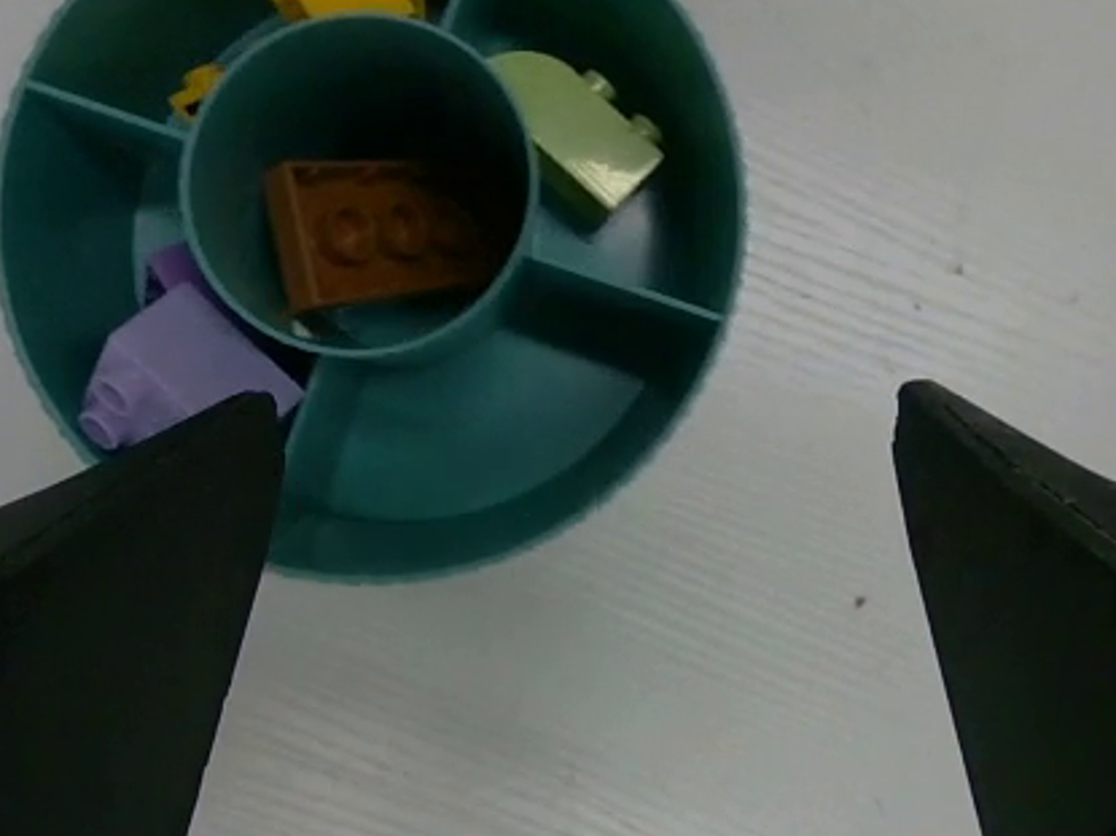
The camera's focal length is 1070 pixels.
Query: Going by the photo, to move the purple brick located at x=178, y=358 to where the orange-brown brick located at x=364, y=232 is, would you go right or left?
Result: right
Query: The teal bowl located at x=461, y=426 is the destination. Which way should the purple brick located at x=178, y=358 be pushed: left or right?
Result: right
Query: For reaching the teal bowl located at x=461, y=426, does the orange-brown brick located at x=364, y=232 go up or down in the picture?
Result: down
